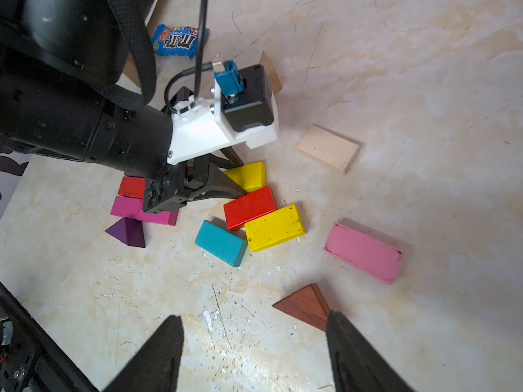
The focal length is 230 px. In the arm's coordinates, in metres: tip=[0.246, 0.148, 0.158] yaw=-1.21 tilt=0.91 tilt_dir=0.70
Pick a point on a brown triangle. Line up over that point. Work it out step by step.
Brown triangle: at (306, 305)
Where the gripper would land: (309, 309)
Error right in the picture ~ -0.002 m
Error up in the picture ~ 0.003 m
Picture right, in the arm's axes = (cos(yaw), sin(yaw)) = (cos(-1.21), sin(-1.21)) = (0.353, -0.936)
Picture up, in the arm's axes = (-sin(yaw), cos(yaw)) = (0.936, 0.353)
Move = error right * picture right + error up * picture up = -0.002 * (0.353, -0.936) + 0.003 * (0.936, 0.353) = (0.002, 0.003) m
Goal = tip + move = (0.246, 0.148) + (0.002, 0.003) = (0.248, 0.151) m
Distance to move = sqrt(0.002**2 + 0.003**2) = 0.004 m
Lined up already (within 0.02 m)? 0.004 < 0.02, so yes
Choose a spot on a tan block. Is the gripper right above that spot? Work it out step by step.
Tan block: at (327, 148)
Where the gripper would land: (309, 309)
Error right in the picture ~ 0.030 m
Error up in the picture ~ 0.150 m
Picture right, in the arm's axes = (cos(yaw), sin(yaw)) = (cos(-1.21), sin(-1.21)) = (0.353, -0.936)
Picture up, in the arm's axes = (-sin(yaw), cos(yaw)) = (0.936, 0.353)
Move = error right * picture right + error up * picture up = 0.030 * (0.353, -0.936) + 0.150 * (0.936, 0.353) = (0.151, 0.025) m
Goal = tip + move = (0.246, 0.148) + (0.151, 0.025) = (0.397, 0.173) m
Distance to move = sqrt(0.151**2 + 0.025**2) = 0.153 m
Lined up (within 0.02 m)? 0.153 >= 0.02, so no
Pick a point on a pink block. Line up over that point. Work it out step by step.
Pink block: at (363, 252)
Where the gripper would land: (309, 309)
Error right in the picture ~ 0.050 m
Error up in the picture ~ 0.044 m
Picture right, in the arm's axes = (cos(yaw), sin(yaw)) = (cos(-1.21), sin(-1.21)) = (0.353, -0.936)
Picture up, in the arm's axes = (-sin(yaw), cos(yaw)) = (0.936, 0.353)
Move = error right * picture right + error up * picture up = 0.050 * (0.353, -0.936) + 0.044 * (0.936, 0.353) = (0.059, -0.031) m
Goal = tip + move = (0.246, 0.148) + (0.059, -0.031) = (0.305, 0.117) m
Distance to move = sqrt(0.059**2 + (-0.031)**2) = 0.067 m
Lined up already (within 0.02 m)? 0.067 >= 0.02, so no
